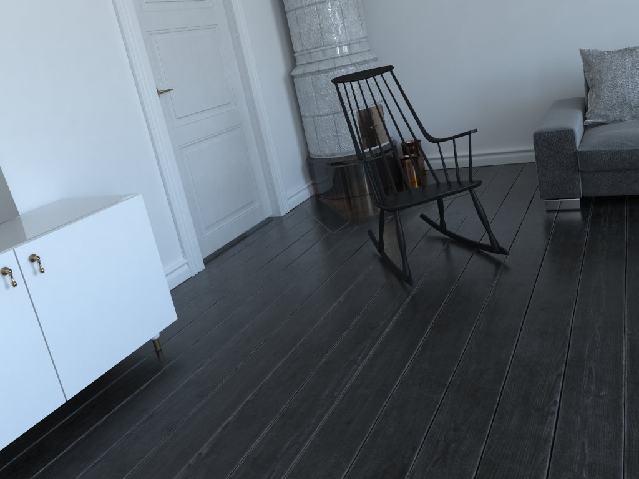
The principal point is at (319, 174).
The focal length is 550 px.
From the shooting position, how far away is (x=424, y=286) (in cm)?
260

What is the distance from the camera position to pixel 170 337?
8.67ft

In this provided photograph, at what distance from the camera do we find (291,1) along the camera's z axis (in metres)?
4.20

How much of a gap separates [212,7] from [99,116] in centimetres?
133

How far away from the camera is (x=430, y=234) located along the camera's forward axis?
323 cm

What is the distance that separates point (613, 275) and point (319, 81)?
99.0 inches

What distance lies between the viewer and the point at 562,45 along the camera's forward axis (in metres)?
3.95

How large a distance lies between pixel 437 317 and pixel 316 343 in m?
0.52

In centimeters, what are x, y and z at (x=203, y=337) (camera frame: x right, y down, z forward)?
(-55, 77, 258)

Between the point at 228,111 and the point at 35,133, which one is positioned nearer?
the point at 35,133

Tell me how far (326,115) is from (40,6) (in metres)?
2.15

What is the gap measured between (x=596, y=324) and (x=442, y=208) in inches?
45.3

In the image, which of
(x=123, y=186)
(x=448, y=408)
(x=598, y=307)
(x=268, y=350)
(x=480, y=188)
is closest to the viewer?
(x=448, y=408)

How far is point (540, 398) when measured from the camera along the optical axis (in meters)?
1.71

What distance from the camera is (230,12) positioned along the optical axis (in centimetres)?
393

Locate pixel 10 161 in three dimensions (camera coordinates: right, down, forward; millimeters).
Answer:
(-1397, -58, 2483)

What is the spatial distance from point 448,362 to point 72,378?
4.59ft

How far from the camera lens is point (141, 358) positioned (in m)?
2.49

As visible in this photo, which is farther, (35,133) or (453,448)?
(35,133)

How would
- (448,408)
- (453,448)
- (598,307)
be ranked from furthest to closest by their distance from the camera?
(598,307), (448,408), (453,448)

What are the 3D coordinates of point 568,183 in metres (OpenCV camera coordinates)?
(1.40, 0.05, 3.10)

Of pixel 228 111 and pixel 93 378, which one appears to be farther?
pixel 228 111

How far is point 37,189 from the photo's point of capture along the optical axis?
8.47 feet
